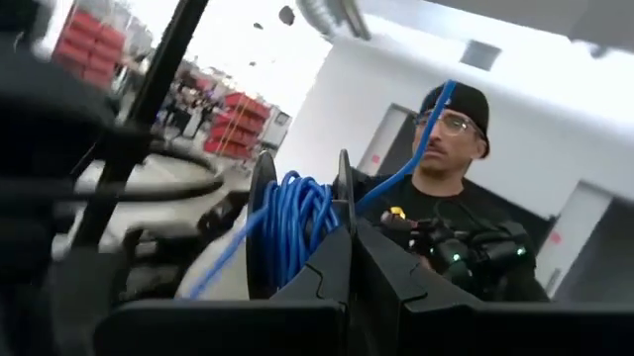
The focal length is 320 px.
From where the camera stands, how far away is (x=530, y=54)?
2.878 metres

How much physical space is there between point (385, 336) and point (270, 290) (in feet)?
0.184

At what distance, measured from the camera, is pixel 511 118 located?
293.5 centimetres

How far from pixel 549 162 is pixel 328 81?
2.303m

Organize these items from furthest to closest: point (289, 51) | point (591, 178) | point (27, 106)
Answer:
point (289, 51), point (591, 178), point (27, 106)

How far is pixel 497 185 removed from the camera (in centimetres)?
297.6

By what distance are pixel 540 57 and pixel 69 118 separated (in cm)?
359.6

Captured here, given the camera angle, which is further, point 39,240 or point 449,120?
point 449,120

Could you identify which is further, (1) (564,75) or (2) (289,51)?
(2) (289,51)

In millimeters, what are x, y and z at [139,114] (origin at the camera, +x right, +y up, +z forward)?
(-299, 111, 529)

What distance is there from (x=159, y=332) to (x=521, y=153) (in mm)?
3434

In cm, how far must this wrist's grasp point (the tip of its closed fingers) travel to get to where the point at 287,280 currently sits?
2.6

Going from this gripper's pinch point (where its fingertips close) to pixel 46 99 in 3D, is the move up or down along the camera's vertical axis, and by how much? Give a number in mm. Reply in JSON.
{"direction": "up", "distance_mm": 50}

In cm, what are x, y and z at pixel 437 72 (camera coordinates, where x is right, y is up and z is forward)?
(117.8, 107.7, 317.7)

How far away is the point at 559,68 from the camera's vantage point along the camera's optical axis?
110.07 inches

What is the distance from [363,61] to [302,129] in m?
0.994

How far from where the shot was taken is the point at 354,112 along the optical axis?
11.489ft

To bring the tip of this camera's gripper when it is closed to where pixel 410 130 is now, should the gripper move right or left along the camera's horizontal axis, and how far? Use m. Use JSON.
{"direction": "right", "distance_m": 0.950}

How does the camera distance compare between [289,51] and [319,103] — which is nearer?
[319,103]

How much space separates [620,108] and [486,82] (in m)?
1.047

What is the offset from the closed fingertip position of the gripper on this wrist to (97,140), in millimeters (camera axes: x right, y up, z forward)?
(-111, 37, 35)

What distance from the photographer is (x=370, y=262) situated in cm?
7.8

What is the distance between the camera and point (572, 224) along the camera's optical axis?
277.6cm

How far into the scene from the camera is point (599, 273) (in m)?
2.699

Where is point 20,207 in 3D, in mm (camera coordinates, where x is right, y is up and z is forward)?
(-122, -11, 129)

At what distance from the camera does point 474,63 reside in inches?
120.19

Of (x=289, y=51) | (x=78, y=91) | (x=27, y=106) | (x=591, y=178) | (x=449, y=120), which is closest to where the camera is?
(x=27, y=106)
